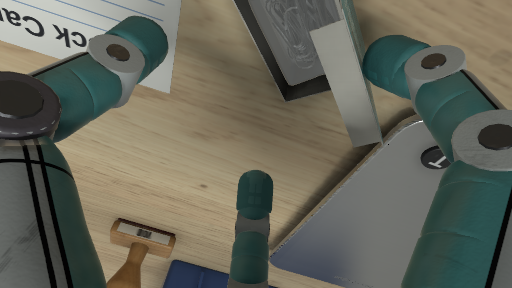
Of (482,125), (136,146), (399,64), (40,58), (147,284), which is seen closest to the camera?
(482,125)

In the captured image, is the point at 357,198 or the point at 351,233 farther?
the point at 351,233

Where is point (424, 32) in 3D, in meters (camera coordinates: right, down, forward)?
(0.076, -0.050, 0.151)

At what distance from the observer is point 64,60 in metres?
0.07

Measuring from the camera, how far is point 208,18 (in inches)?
6.34

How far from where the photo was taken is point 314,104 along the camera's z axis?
0.626 ft

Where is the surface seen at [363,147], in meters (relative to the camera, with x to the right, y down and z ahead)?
(0.068, 0.002, 0.210)

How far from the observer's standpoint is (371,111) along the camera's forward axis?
10.3 centimetres

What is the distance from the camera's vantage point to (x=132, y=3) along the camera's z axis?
0.16 m

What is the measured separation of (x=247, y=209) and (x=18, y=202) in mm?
95

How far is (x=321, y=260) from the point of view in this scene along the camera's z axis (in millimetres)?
295

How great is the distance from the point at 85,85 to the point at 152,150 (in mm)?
176

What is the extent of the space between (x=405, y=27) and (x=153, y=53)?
115 millimetres

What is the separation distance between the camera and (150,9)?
0.16 m

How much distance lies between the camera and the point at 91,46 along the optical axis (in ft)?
0.26

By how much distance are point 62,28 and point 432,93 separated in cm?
18.1

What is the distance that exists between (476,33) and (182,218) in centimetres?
26.2

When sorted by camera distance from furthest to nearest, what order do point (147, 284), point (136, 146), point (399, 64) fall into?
point (147, 284) > point (136, 146) > point (399, 64)

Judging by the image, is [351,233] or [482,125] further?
[351,233]

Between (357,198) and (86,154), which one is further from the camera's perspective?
(86,154)

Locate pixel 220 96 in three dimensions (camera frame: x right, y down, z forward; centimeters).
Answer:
(-2.1, -2.8, 19.6)

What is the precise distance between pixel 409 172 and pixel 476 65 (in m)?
0.07

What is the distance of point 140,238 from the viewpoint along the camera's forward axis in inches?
12.64
